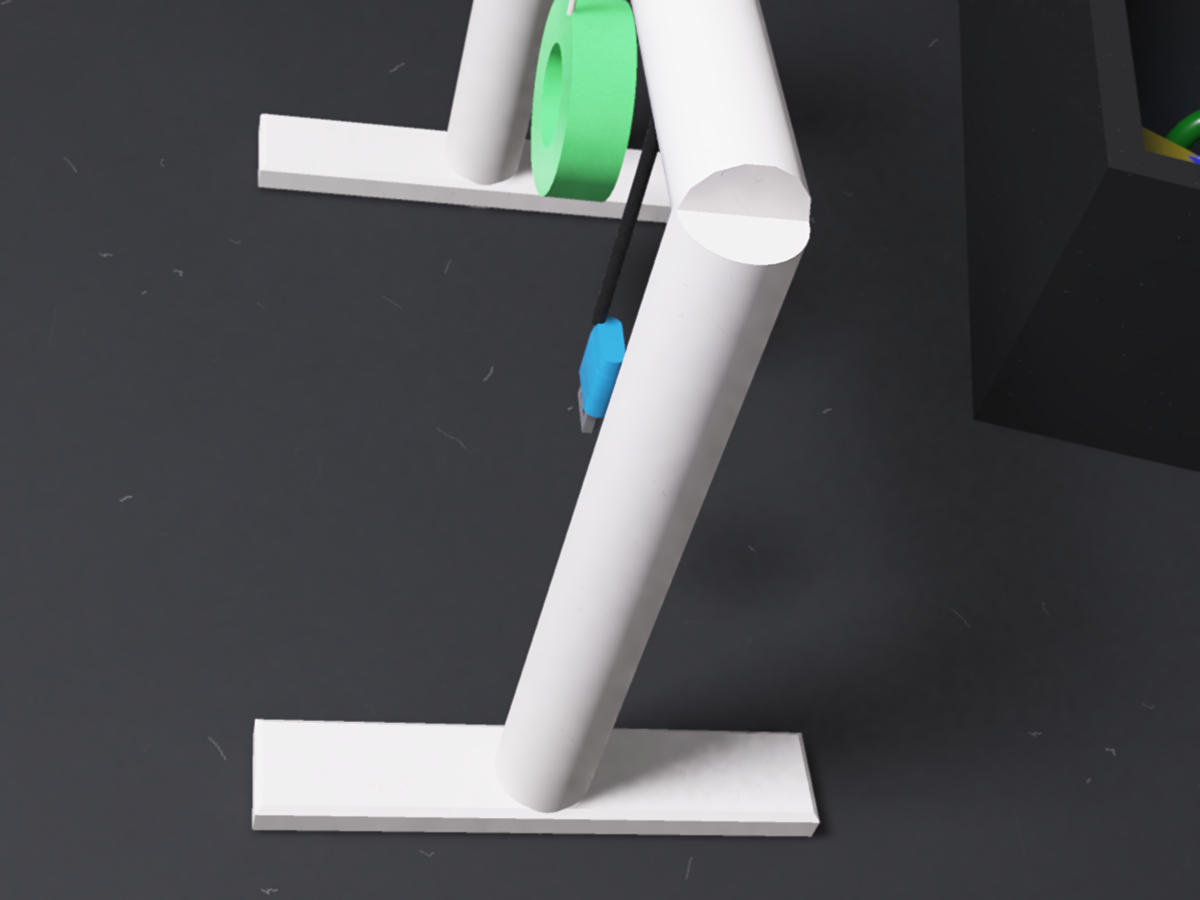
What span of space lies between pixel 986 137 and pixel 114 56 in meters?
0.338

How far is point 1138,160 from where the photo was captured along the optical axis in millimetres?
609

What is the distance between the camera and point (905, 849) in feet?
1.858

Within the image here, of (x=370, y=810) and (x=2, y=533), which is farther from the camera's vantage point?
(x=2, y=533)

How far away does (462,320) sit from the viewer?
2.198ft

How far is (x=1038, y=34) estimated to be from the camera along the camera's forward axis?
0.721 meters

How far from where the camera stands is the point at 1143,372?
66.6cm

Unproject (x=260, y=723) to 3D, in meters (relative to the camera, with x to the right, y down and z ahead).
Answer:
(-0.094, 0.076, 0.535)

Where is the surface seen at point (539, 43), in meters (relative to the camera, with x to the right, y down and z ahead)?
(-0.021, -0.139, 0.659)

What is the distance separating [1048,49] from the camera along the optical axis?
703 mm

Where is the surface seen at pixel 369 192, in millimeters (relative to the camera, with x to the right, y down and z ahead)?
(-83, -93, 697)

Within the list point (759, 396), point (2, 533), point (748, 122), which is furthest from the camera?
point (759, 396)

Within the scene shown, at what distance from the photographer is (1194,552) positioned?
2.205 ft

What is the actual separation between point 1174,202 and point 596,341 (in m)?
0.217

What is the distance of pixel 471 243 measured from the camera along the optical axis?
69.6cm

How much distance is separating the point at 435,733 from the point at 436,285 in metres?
0.193

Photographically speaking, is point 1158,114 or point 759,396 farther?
point 1158,114

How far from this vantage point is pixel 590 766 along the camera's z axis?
0.524m

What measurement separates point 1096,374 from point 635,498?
11.34 inches

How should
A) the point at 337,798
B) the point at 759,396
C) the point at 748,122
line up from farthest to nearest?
the point at 759,396 → the point at 337,798 → the point at 748,122

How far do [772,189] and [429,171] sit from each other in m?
0.332

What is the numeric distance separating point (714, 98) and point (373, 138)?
0.332 m

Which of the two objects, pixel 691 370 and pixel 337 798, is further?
pixel 337 798
